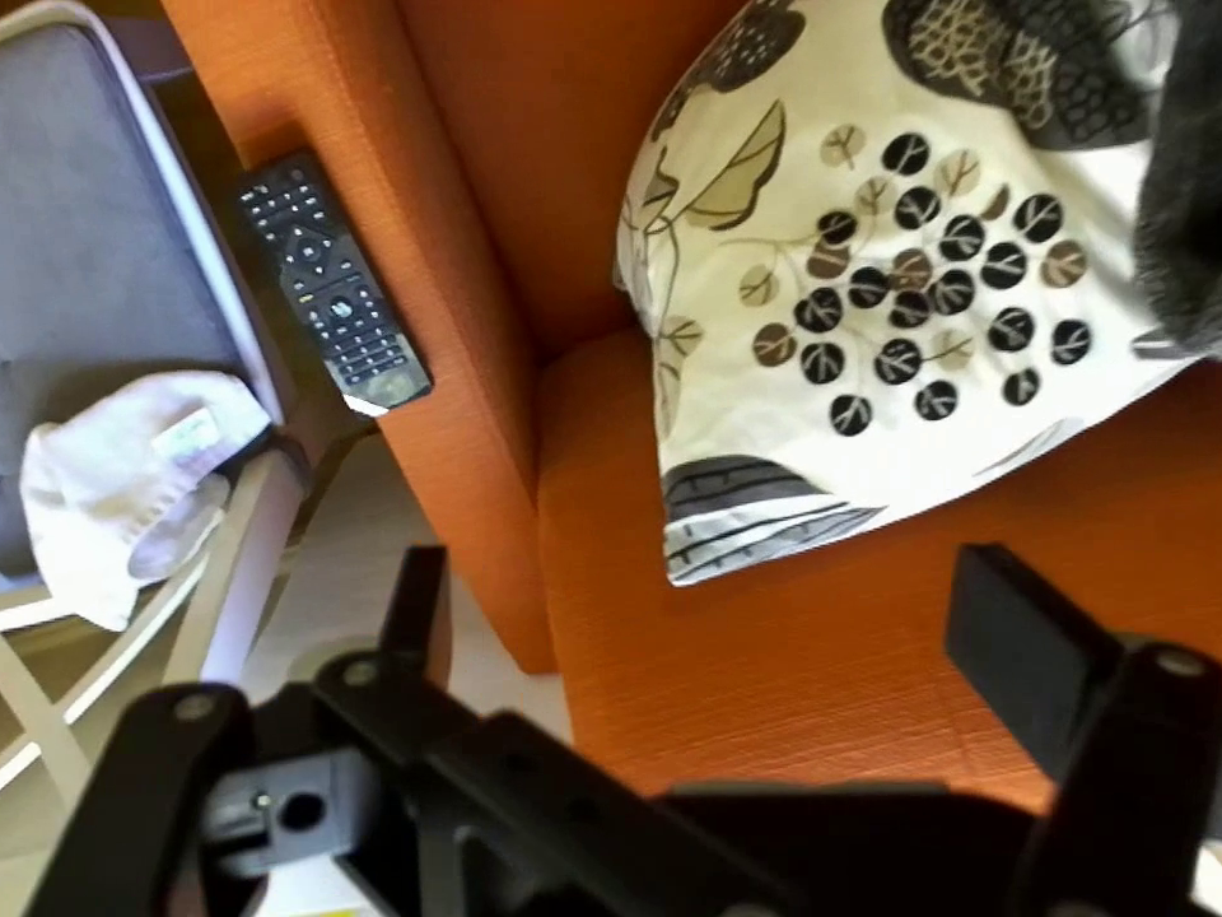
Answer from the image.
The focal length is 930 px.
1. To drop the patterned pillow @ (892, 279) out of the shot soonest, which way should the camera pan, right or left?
left
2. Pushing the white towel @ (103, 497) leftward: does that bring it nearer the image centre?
no
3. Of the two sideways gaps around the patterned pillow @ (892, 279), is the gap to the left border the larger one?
yes
